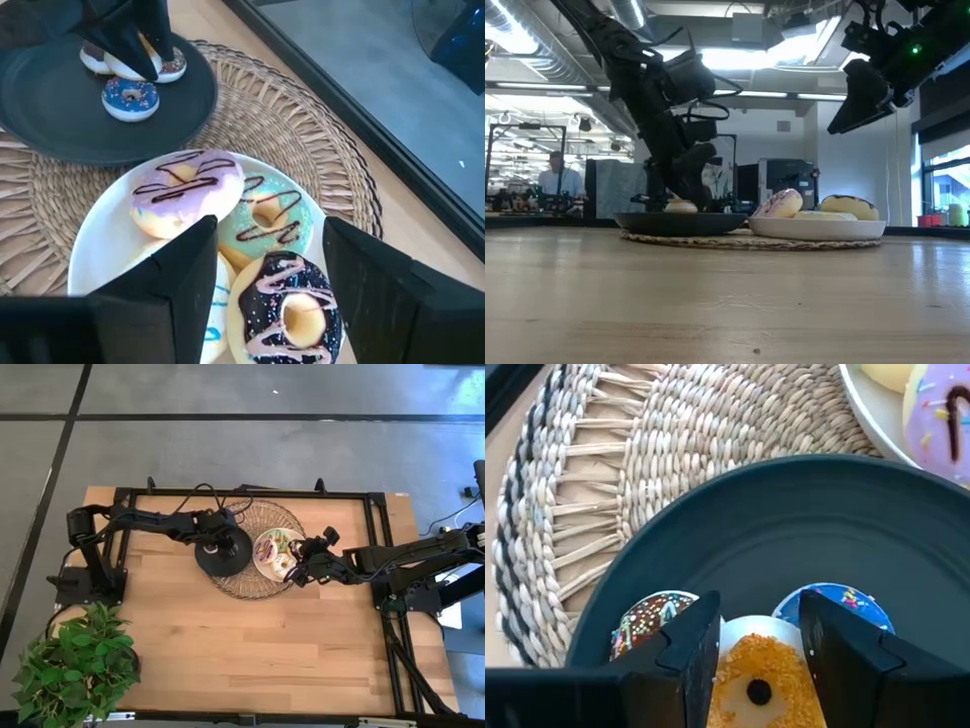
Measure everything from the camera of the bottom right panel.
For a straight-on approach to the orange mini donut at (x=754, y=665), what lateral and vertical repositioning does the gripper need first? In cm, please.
0.4cm left, then 1.1cm down.
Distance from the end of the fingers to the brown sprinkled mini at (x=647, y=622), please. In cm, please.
4.7cm.
